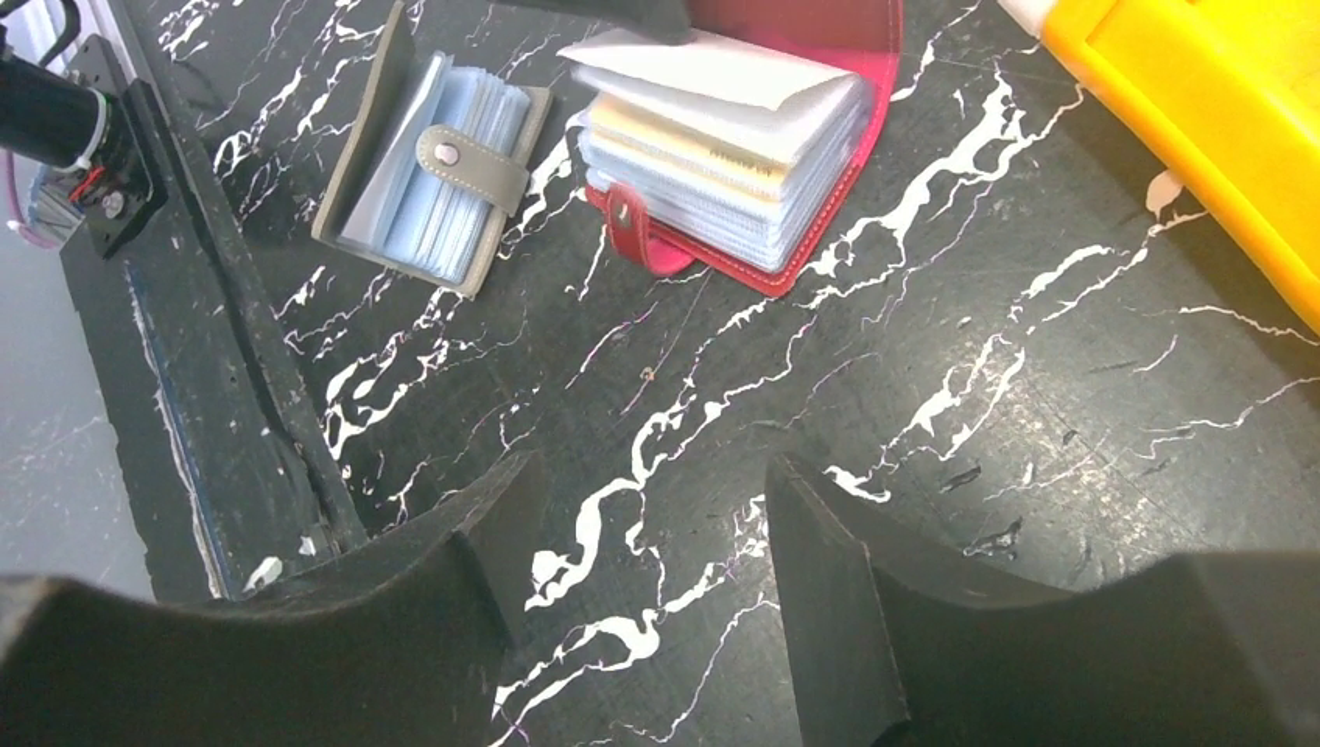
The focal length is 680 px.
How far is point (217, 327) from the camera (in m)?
0.409
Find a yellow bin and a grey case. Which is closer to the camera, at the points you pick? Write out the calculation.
Yellow bin: at (1197, 66), depth ~ 17.1 cm
Grey case: at (455, 159), depth ~ 28.2 cm
Compare the depths: 17.1 < 28.2
Closer to the camera: yellow bin
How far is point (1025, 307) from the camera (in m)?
0.219
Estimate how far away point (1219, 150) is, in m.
0.173
